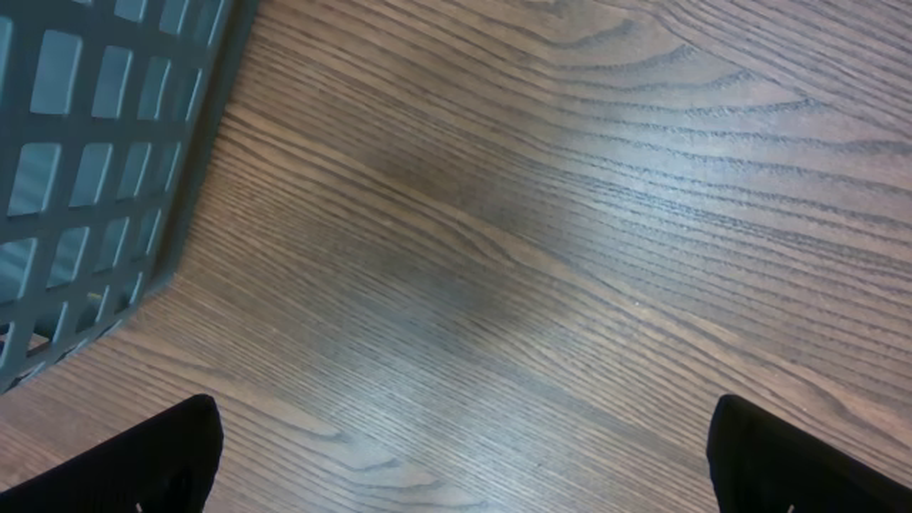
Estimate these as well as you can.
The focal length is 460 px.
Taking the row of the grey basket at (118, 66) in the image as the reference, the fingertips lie below it.
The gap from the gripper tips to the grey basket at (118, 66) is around 17.3cm.
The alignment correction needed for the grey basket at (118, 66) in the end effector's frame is 12.2cm to the left and 6.2cm up.
